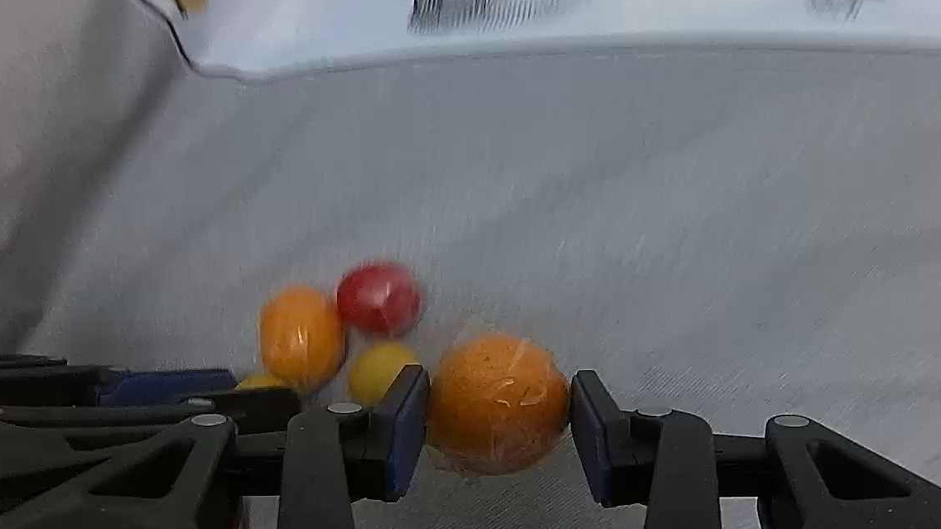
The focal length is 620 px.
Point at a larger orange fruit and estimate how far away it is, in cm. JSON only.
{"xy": [497, 401], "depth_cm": 12.7}
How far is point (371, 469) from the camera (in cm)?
9.2
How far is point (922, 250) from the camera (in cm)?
21.0
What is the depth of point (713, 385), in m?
0.203
